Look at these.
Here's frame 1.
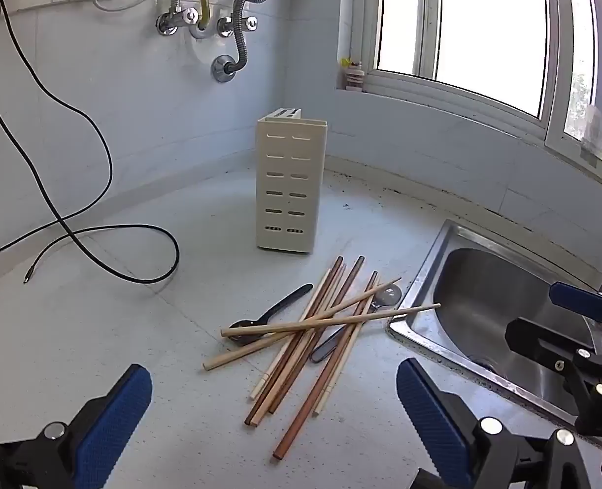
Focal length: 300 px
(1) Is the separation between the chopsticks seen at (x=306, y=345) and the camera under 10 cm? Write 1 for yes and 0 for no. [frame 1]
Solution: 0
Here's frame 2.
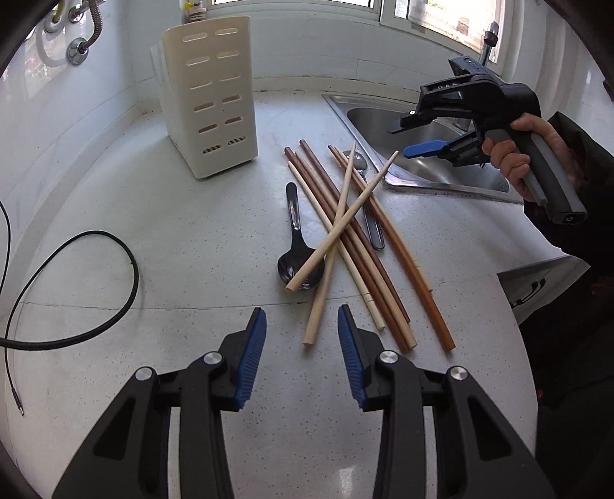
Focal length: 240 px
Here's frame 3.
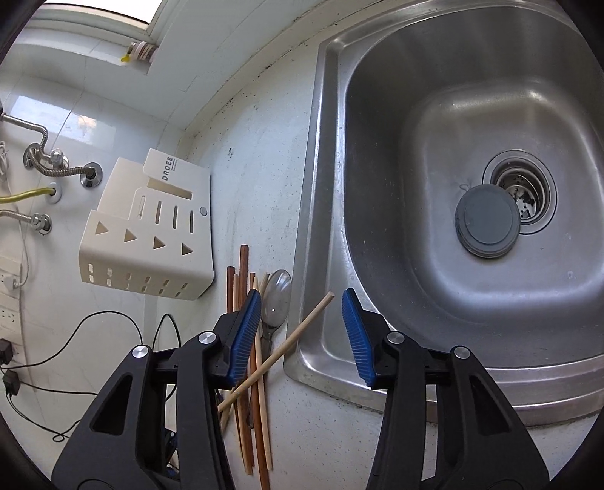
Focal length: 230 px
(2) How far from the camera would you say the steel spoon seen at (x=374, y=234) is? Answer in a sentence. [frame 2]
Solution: The steel spoon seen at (x=374, y=234) appears at a camera distance of 19.0 cm.
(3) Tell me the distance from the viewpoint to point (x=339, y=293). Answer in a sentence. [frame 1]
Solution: By my estimate, point (x=339, y=293) is 33.6 cm from the camera.
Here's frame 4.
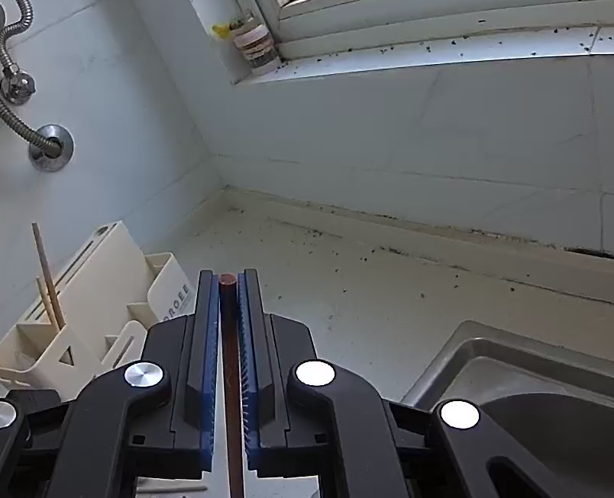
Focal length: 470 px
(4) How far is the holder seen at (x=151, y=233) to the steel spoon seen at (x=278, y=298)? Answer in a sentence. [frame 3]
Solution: The distance separating the holder seen at (x=151, y=233) and the steel spoon seen at (x=278, y=298) is roughly 16.6 cm.
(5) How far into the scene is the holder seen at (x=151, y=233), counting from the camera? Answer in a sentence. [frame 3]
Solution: The range from the camera to the holder seen at (x=151, y=233) is 22.6 cm.
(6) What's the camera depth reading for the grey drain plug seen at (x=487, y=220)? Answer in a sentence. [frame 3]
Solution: The distance between the camera and the grey drain plug seen at (x=487, y=220) comes out to 19.5 cm.
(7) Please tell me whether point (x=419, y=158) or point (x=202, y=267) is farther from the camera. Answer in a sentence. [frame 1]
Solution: Of the pair point (x=419, y=158) and point (x=202, y=267), the one farther out is point (x=419, y=158).
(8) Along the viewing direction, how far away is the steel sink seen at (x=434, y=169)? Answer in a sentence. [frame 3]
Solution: In camera coordinates, the steel sink seen at (x=434, y=169) has a depth of 25.7 cm.
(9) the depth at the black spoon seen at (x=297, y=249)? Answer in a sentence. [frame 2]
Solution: The black spoon seen at (x=297, y=249) is at a depth of 16.8 cm.
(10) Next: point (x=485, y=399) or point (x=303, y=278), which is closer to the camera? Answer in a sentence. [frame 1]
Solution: Point (x=485, y=399) and point (x=303, y=278) differ in depth, and the closer of them is point (x=485, y=399).
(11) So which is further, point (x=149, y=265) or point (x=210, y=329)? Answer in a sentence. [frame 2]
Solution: Out of point (x=149, y=265) and point (x=210, y=329), the one further from the camera is point (x=149, y=265).
